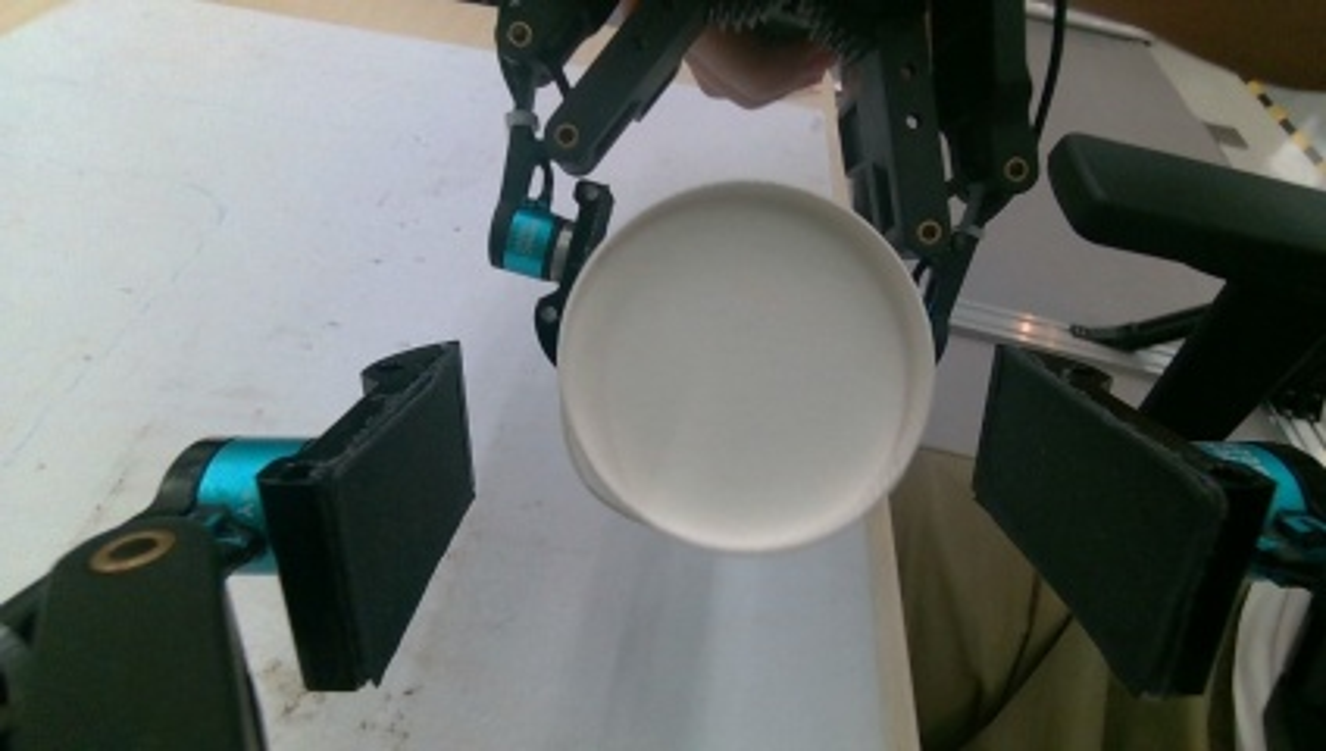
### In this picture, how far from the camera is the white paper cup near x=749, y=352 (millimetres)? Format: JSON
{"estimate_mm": 103}

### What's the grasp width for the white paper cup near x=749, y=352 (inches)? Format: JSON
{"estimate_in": 2.2}

